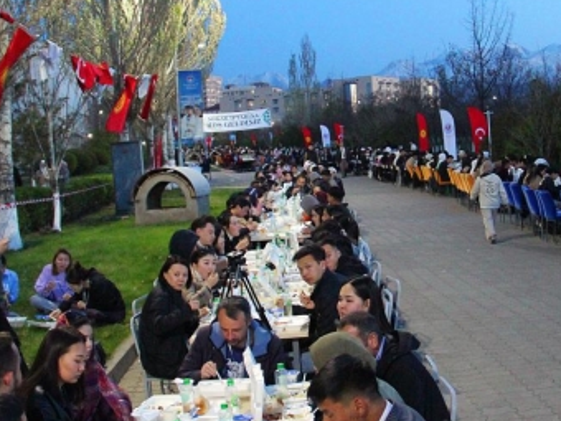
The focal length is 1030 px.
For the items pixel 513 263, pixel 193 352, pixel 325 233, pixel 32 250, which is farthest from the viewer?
pixel 32 250

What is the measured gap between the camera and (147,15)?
37.9 meters

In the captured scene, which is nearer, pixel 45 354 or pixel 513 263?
pixel 45 354

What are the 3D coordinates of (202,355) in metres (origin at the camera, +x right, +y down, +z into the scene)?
(-0.58, 1.07, 7.64)

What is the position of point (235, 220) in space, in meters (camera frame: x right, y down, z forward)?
(-0.70, 0.16, 16.05)

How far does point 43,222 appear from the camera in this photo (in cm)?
2770

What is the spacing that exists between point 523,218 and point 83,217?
15.4 meters

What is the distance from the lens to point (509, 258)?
1838 centimetres

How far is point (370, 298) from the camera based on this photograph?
754cm

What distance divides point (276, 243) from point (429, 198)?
21.4 m

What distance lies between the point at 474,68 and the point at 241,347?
118 ft

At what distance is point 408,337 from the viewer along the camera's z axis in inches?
233

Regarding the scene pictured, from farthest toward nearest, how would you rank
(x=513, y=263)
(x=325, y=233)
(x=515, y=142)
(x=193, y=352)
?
(x=515, y=142), (x=513, y=263), (x=325, y=233), (x=193, y=352)

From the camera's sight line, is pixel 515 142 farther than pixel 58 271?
Yes

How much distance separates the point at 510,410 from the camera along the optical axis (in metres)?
8.43

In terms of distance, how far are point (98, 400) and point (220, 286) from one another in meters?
4.13

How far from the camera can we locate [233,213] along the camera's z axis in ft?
55.8

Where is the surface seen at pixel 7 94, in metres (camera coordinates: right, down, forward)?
(-5.57, -2.35, 21.69)

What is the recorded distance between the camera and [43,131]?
32.3 meters

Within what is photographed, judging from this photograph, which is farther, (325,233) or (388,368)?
(325,233)

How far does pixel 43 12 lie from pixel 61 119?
10291mm

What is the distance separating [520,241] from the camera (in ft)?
68.7

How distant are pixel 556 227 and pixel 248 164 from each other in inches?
2038
